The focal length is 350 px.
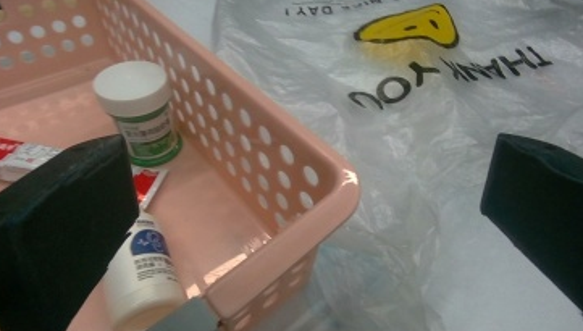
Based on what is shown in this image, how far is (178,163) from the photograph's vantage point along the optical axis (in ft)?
0.752

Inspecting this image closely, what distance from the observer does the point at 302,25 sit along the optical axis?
1.188ft

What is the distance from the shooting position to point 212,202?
8.29 inches

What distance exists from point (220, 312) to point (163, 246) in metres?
0.087

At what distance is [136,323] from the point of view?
5.66 inches

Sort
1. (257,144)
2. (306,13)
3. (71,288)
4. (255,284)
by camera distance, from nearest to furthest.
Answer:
1. (71,288)
2. (255,284)
3. (257,144)
4. (306,13)

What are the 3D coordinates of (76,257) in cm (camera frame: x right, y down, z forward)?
(-3.9, 1.7, 6.3)

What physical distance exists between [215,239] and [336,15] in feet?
0.941

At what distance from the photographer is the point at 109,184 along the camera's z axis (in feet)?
0.234

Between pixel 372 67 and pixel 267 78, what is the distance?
0.096 meters

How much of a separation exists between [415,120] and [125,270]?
0.732ft

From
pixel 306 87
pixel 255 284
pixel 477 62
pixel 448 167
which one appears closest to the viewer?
pixel 255 284

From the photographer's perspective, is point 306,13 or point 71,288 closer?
point 71,288

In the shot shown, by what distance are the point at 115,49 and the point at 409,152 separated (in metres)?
0.247

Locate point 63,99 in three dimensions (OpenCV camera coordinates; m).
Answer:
(-0.176, -0.051, 0.269)

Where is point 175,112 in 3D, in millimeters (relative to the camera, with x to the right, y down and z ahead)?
(-79, -36, 236)

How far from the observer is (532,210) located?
7.0 cm

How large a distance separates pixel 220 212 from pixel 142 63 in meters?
0.101

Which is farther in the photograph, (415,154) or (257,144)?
(415,154)

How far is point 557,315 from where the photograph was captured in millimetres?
177

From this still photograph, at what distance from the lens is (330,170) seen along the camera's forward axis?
12.9 cm

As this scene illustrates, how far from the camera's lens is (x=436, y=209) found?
0.711ft

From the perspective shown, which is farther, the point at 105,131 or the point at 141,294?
the point at 105,131
